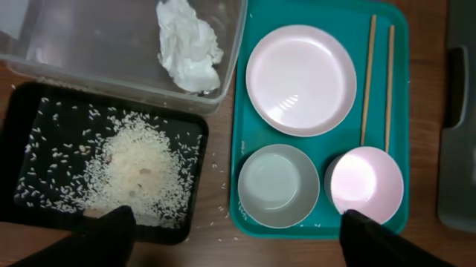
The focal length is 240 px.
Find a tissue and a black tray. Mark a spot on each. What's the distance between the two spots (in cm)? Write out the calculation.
Tissue: pixel (189, 44), depth ≈ 33.3 cm
Black tray: pixel (30, 111), depth ≈ 34.8 cm
Difference across the image ≈ 25.1 cm
Depth difference = 34.8 − 33.3 = 1.5 cm
Distance = √(difference across the image² + depth difference²) = √(25.1² + 1.5²) = 25.1 cm
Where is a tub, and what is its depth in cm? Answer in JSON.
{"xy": [97, 44], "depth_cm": 37.2}
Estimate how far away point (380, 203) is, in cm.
38.3
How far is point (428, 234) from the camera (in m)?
0.421
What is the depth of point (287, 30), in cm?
39.4
